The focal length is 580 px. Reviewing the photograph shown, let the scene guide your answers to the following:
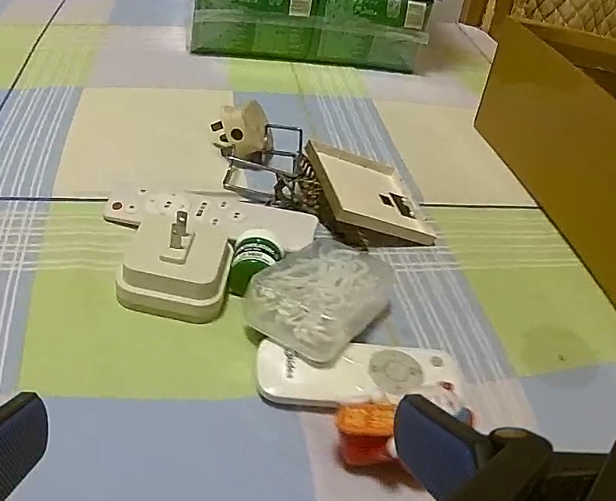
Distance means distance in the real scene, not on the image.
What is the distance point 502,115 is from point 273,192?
266 mm

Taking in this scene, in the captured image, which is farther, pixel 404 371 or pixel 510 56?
pixel 510 56

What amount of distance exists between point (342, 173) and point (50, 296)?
0.757 feet

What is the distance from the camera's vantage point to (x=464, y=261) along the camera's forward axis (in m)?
0.43

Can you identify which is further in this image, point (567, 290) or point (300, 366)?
point (567, 290)

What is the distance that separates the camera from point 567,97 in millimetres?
446

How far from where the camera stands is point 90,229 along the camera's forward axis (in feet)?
1.23

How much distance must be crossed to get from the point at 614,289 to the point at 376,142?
24.7cm

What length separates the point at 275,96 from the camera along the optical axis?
558mm

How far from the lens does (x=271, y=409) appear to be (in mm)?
298

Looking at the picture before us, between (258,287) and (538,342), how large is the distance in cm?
19.8

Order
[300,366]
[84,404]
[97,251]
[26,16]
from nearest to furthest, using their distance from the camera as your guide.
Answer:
[84,404] < [300,366] < [97,251] < [26,16]

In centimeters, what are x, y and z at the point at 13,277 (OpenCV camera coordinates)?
(-18.1, 1.7, 33.0)

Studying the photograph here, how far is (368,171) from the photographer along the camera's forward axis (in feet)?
1.54

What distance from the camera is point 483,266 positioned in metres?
0.42

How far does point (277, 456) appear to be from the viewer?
0.911 feet

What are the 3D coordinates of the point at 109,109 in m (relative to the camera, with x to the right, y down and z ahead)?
(-0.175, -0.127, 0.491)

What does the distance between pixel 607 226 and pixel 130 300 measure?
35.5cm

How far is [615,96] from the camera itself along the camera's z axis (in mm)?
612

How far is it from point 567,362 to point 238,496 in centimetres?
23.8

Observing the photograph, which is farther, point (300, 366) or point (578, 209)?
point (578, 209)

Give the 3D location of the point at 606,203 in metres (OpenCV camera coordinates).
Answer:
(0.237, -0.037, 0.418)

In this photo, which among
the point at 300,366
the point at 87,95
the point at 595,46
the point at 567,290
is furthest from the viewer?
the point at 595,46
